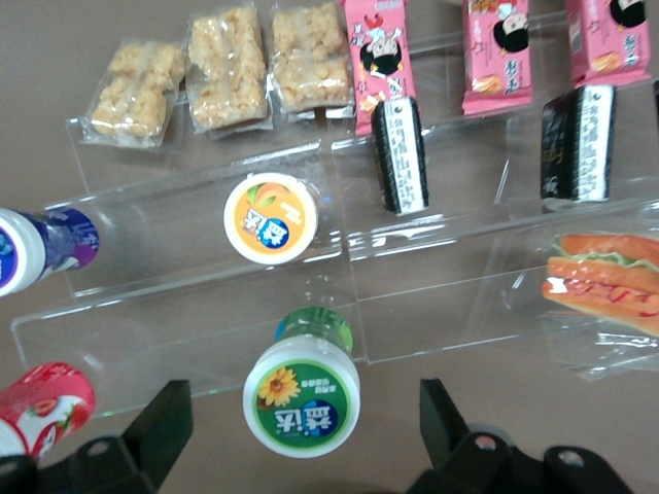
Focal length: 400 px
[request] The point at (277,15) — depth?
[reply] The depth of the point at (277,15) is 36.4 cm.
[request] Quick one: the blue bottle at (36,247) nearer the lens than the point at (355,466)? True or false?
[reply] true
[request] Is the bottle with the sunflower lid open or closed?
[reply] Closed
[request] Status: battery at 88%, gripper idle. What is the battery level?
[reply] 88%
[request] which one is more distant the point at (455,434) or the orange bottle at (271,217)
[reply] Measured from the camera, the farther of the point at (455,434) and the orange bottle at (271,217) is the orange bottle at (271,217).
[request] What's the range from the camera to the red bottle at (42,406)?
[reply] The range from the camera to the red bottle at (42,406) is 23.1 cm.
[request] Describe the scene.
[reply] Clear plastic trays on a grey-brown surface hold packaged snacks and small bottles with round caps. There are wrapped crunchy-looking snacks, pink packets, black packages with white labels and a hot-dog-style sandwich in clear wrap. Two black gripper fingers show at the bottom edge.
